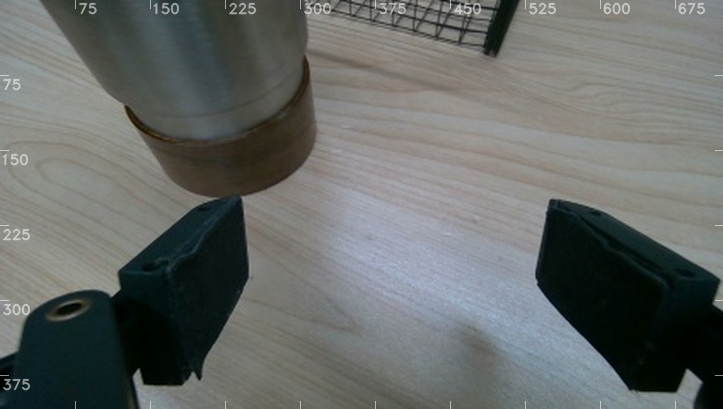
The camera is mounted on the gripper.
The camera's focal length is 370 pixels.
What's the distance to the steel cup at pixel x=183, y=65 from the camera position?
9.7cm.
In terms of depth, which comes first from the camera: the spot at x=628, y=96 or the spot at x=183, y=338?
The spot at x=183, y=338.
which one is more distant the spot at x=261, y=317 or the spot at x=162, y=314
The spot at x=261, y=317.
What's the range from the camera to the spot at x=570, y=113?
17.5cm.
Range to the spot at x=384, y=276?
12.9cm.
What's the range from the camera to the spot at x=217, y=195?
14.8cm.
